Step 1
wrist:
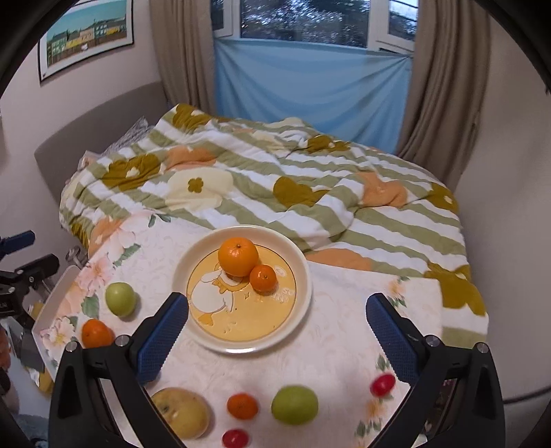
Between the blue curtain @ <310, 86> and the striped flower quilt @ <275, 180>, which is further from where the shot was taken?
The blue curtain.
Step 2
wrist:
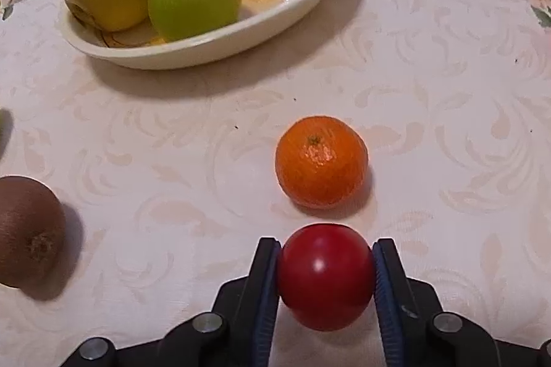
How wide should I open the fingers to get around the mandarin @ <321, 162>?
~3.6 cm.
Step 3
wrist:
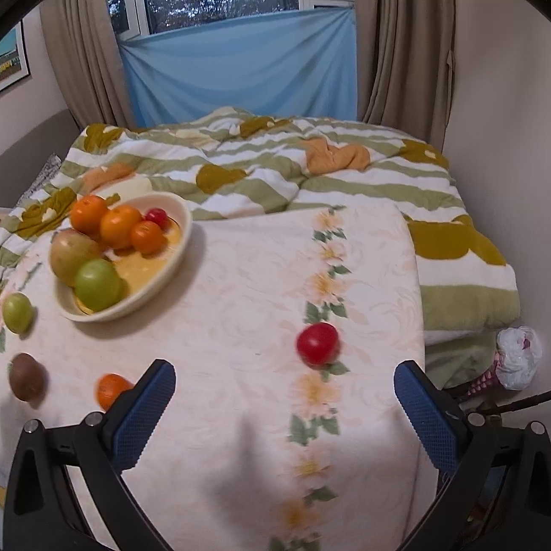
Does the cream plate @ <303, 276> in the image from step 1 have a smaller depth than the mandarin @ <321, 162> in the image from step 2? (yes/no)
No.
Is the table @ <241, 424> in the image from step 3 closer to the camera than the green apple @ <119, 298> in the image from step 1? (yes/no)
Yes.
